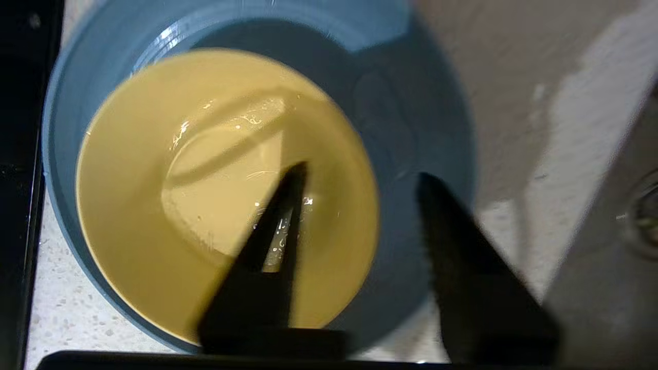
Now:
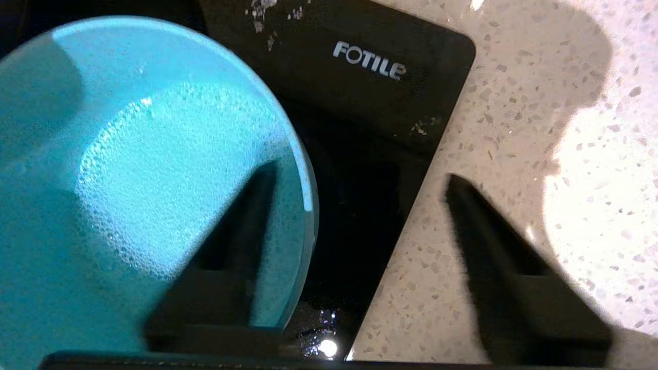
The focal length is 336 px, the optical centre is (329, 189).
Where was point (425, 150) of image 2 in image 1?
out of view
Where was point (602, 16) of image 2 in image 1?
out of view
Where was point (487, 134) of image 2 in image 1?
out of view
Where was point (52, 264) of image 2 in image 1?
out of view
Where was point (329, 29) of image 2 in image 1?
out of view
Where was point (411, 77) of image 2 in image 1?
out of view
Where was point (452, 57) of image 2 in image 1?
out of view
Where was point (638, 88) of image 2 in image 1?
out of view
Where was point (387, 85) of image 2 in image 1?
out of view
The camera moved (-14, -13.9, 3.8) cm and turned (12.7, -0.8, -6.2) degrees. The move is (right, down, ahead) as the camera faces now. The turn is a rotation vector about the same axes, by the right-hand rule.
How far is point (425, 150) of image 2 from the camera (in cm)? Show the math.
Match in image 1: out of view, so can't triangulate
Depth ≈ 14.2 cm
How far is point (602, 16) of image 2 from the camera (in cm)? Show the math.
Match in image 1: out of view, so can't triangulate
Depth ≈ 13.7 cm
